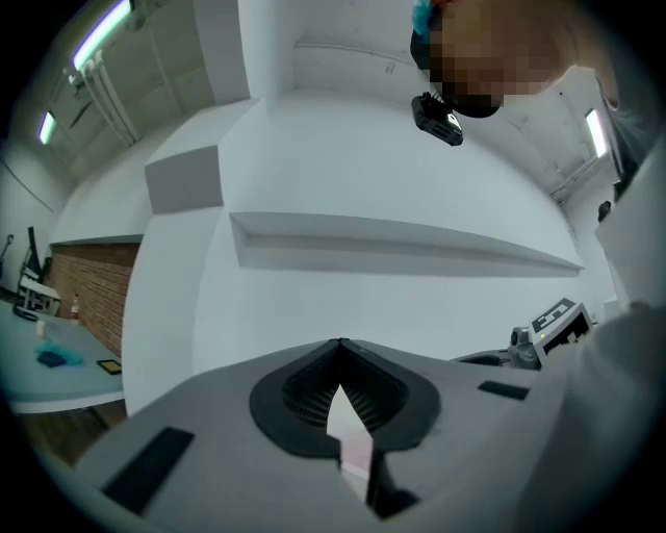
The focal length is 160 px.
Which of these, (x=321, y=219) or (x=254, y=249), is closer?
(x=321, y=219)

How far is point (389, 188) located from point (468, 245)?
0.51 meters

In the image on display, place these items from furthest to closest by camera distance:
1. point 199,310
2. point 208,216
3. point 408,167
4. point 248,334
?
point 408,167
point 248,334
point 208,216
point 199,310

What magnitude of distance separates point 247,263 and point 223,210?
0.23 metres

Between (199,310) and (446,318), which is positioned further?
(446,318)

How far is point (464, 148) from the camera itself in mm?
884

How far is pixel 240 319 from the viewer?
1.665ft

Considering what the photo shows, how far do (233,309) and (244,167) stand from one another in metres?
0.56

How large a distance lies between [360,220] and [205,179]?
1.788 feet

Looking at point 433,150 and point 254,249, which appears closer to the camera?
point 254,249

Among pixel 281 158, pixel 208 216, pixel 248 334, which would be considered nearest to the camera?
pixel 208 216

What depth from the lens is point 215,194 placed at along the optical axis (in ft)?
1.38

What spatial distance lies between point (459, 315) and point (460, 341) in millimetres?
115

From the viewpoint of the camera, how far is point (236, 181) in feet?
1.60

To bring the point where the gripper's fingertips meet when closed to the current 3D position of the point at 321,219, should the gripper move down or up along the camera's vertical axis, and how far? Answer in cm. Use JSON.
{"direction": "up", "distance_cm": 20.7}

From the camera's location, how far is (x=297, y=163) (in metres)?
0.56

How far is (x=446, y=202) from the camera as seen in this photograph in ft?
1.91

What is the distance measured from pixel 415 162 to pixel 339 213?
1.780 ft

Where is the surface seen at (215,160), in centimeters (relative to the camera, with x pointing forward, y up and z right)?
(36.8, 32.6, -37.7)

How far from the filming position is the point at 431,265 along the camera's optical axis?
0.65 meters

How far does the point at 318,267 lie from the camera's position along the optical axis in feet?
1.98

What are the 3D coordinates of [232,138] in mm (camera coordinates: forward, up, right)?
(405, 442, -364)

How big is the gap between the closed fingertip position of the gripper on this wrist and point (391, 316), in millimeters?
516

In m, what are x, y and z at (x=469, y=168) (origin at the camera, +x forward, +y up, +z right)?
(0.758, 0.642, 0.890)

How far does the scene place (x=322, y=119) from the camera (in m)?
0.74

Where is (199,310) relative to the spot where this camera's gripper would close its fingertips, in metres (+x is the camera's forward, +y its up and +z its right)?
(0.229, -0.073, -0.380)

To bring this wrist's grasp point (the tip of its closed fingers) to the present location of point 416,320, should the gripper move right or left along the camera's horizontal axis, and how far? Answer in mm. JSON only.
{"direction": "right", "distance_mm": 311}
